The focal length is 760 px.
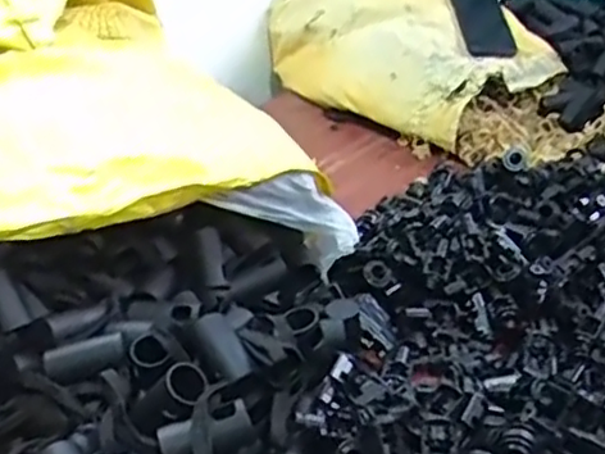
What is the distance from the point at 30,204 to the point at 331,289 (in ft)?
0.96

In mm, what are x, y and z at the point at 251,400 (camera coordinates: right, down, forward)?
(-38, 131, 571)

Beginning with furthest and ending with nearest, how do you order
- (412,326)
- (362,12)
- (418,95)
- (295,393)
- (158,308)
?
(362,12)
(418,95)
(412,326)
(158,308)
(295,393)

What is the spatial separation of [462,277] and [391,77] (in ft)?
1.50

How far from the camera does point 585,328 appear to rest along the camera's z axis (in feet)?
2.20

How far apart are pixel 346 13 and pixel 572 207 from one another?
624mm

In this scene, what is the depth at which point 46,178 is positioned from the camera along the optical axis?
634 millimetres

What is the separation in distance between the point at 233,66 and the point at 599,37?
1285 millimetres

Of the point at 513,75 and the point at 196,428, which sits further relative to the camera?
the point at 513,75

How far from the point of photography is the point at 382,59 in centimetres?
114.1

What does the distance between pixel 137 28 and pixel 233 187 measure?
38.5 cm

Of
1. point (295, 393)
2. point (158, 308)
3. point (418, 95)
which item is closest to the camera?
point (295, 393)

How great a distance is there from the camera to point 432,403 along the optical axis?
59.8 cm

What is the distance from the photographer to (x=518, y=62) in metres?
1.13

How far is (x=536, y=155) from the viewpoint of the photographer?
39.93 inches

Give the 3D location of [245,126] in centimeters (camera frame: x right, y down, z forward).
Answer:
(-6.0, -10.6, 80.3)

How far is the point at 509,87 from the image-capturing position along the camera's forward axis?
1132 millimetres

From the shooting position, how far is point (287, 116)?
4.088 ft

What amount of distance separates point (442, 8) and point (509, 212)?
0.53m

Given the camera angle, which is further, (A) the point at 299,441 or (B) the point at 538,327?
(B) the point at 538,327

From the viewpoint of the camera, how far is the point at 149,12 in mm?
1092

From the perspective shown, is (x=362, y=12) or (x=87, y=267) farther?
(x=362, y=12)

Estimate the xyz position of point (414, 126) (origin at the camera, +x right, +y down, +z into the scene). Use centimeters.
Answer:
(15.9, -14.3, 107.2)
